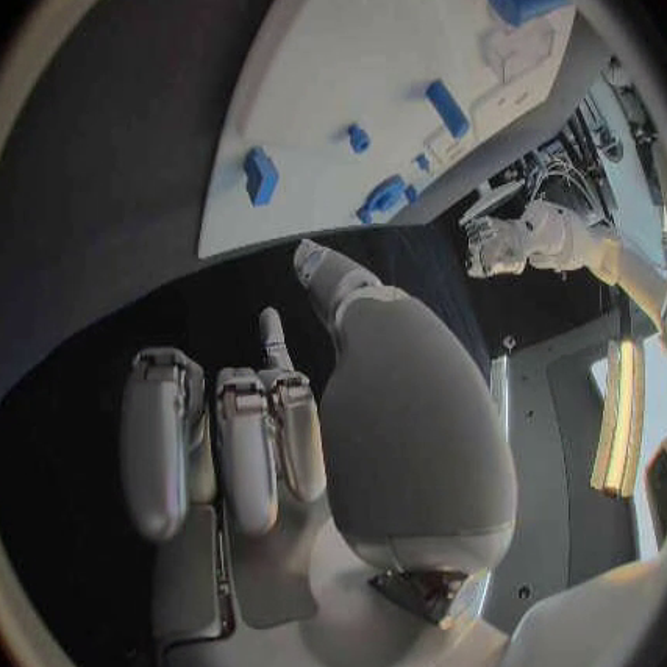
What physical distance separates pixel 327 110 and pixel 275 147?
39 millimetres

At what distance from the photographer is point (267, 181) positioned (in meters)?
0.110

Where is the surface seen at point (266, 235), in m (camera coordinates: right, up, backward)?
(-0.073, 0.087, -0.215)

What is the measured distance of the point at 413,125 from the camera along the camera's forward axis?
0.157 metres

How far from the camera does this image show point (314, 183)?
7.13 inches

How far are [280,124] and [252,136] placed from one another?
0.016m

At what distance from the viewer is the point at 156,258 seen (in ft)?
0.436

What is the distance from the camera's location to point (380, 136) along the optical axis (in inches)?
5.97

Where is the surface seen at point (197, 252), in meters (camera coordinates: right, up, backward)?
(-0.124, 0.061, -0.165)

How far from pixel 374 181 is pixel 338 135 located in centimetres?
13.3

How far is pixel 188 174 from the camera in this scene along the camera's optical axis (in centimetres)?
9.9

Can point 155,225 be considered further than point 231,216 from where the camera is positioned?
No

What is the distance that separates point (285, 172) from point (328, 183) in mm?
63

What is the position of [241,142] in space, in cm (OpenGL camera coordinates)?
(-5.4, 9.2, -10.0)

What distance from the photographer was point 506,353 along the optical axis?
2165mm

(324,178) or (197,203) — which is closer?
(197,203)

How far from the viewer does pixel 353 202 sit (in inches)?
10.42

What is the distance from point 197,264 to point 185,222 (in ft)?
0.190

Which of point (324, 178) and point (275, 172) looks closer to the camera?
point (275, 172)

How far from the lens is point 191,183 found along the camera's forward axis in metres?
0.105

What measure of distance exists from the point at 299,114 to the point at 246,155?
4.1 cm
